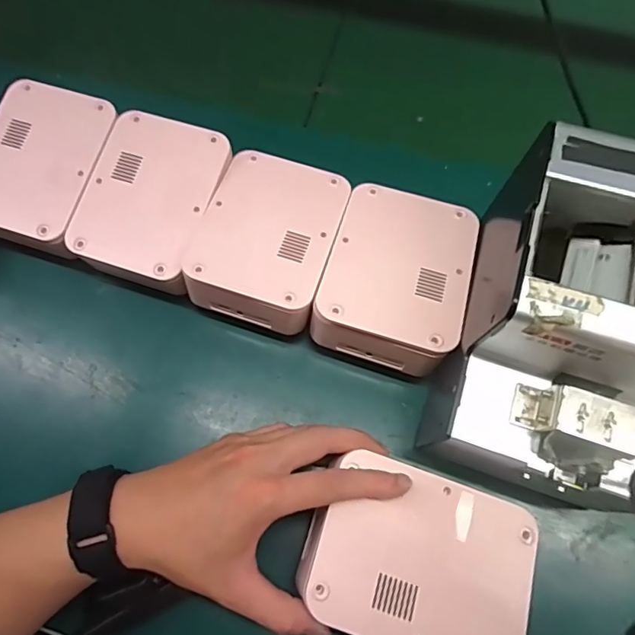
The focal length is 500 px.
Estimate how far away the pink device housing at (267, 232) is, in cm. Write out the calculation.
Edge pixels: (287, 160), (234, 318)
True size ≈ 13.1 cm
Size in the image = sqrt((287 - 234)^2 + (318 - 160)^2) = 167 px
Distance from the camera = focal length * true size / size in the image = 500 * 13.1 / 167 = 39.2 cm
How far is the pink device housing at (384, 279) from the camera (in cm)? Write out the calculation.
Edge pixels: (428, 197), (374, 364)
True size ≈ 13.2 cm
Size in the image = sqrt((428 - 374)^2 + (364 - 197)^2) = 176 px
Distance from the camera = focal length * true size / size in the image = 500 * 13.2 / 176 = 37.5 cm
